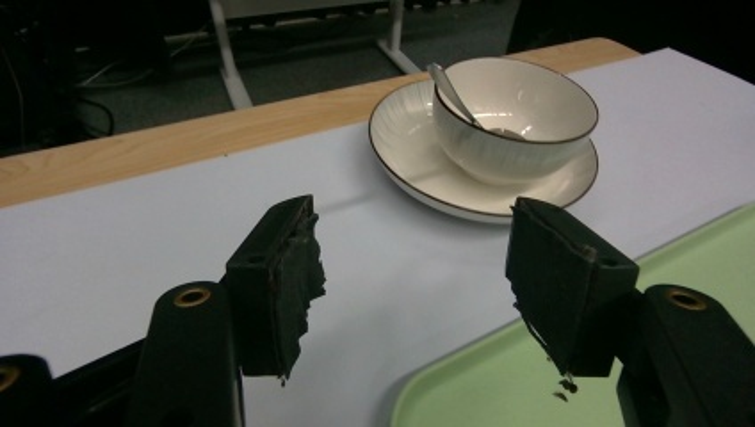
How wide do my fingers need to spread to hold the bowl? Give it in inches. Just the number. -> 4.3
